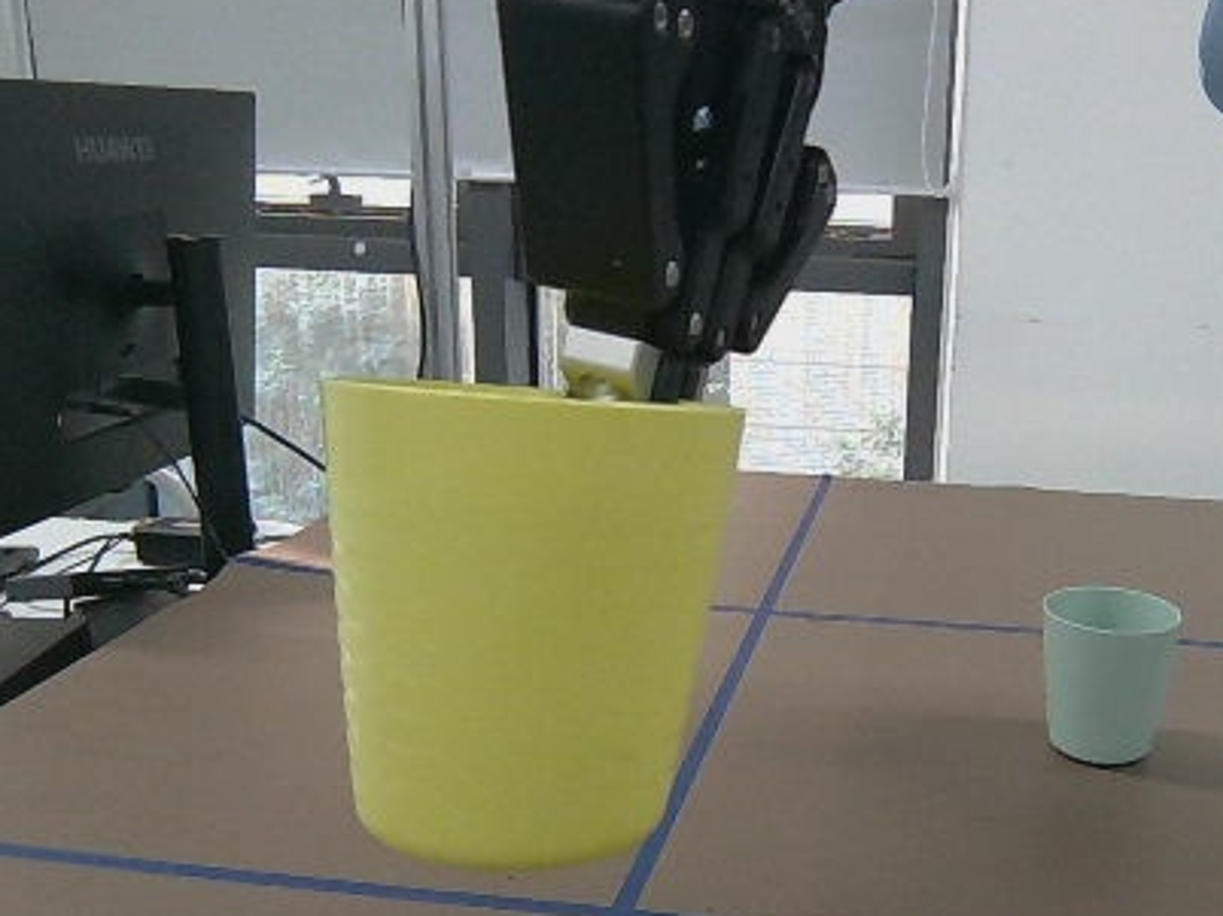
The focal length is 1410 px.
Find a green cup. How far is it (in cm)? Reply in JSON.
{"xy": [1105, 637], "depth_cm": 76.1}
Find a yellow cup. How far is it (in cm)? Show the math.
Location: (524, 534)
Endpoints: (339, 614), (700, 643)
Size in the image = sqrt((700 - 339)^2 + (643 - 614)^2) = 362 px
Actual size: about 6.6 cm
Depth = focal length * actual size / size in the image = 1410 * 6.6 / 362 = 25.7 cm
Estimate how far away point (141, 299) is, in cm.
112.8
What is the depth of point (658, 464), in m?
0.249
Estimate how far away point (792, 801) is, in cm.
73.2
